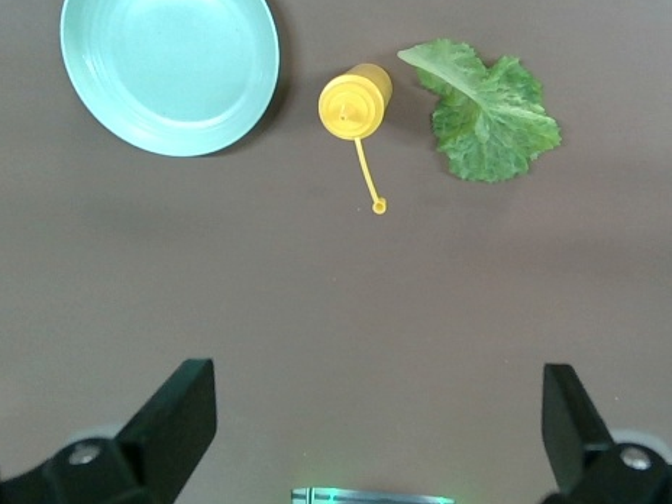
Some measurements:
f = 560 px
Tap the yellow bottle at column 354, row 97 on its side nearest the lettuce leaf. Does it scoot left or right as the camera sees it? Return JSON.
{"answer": "left"}
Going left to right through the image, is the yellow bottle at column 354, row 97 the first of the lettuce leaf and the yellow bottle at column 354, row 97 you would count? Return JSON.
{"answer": "yes"}
